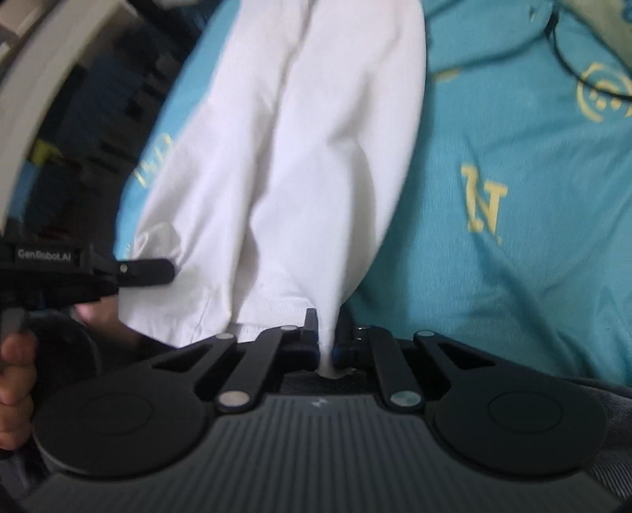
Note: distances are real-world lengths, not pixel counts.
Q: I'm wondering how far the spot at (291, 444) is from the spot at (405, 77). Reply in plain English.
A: From the spot at (405, 77) to the spot at (291, 444) it is 247 mm.
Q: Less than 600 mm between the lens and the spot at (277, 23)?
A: Yes
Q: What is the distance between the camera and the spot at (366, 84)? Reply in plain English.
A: Looking through the camera, the spot at (366, 84) is about 211 mm away.
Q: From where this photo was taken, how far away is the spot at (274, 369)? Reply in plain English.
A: In this image, the depth of the spot at (274, 369) is roughly 76 mm.
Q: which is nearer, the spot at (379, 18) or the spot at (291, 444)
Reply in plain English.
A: Comparing the spot at (379, 18) with the spot at (291, 444), the nearer to the camera is the spot at (291, 444).
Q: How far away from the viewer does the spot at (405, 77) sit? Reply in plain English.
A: By my estimate, the spot at (405, 77) is 204 mm from the camera.
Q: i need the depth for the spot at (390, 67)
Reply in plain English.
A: The spot at (390, 67) lies at roughly 212 mm from the camera.
